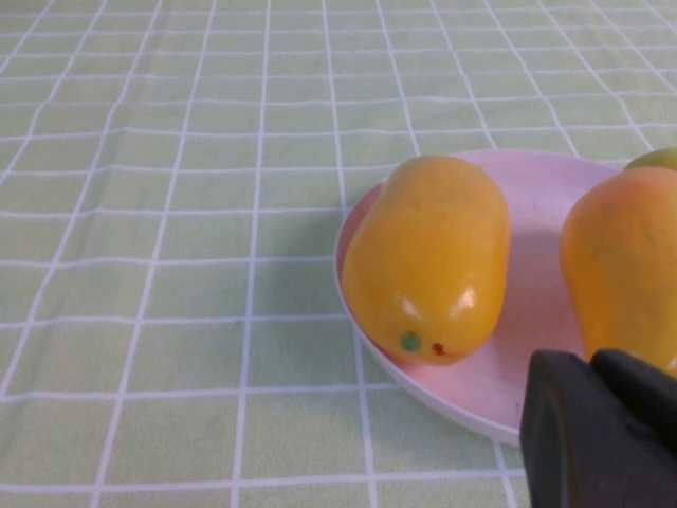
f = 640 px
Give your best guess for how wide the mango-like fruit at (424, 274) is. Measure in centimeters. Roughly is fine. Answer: ~6 centimeters
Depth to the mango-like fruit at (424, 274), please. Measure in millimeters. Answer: ~227 millimeters
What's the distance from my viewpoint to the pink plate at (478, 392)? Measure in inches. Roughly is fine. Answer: ~10 inches
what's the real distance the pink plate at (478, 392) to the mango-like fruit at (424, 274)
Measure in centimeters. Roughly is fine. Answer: ~6 centimeters
